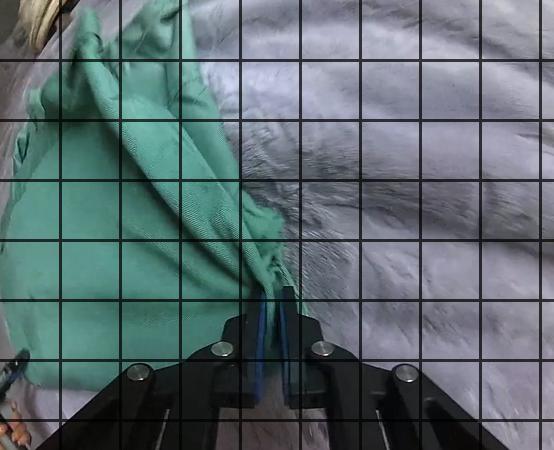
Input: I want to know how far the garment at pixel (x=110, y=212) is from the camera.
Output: about 140 millimetres
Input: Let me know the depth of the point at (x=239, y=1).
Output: about 132 millimetres
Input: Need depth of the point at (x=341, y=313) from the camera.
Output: about 107 millimetres
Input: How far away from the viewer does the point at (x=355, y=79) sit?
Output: about 104 millimetres
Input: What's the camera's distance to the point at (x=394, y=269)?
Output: about 99 millimetres
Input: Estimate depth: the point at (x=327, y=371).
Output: about 71 millimetres
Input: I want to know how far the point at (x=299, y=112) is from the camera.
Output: about 115 millimetres
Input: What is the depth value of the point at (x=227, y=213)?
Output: about 114 millimetres
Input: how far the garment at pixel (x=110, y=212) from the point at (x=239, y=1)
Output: about 156 millimetres
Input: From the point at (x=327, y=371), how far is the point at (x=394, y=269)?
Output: about 49 millimetres
